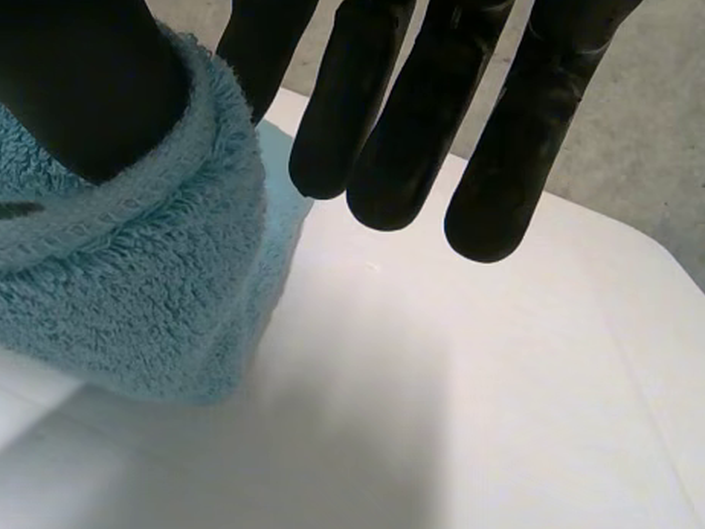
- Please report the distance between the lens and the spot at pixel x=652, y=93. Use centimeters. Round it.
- ~62 cm.
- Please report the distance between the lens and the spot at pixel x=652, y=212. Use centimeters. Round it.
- ~66 cm.
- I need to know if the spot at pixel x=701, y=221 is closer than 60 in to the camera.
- Yes.
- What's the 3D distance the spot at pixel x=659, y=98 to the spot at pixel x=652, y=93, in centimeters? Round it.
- ~1 cm.
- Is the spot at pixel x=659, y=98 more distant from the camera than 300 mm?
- Yes.
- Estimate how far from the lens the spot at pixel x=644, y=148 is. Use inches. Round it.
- ~25 in.
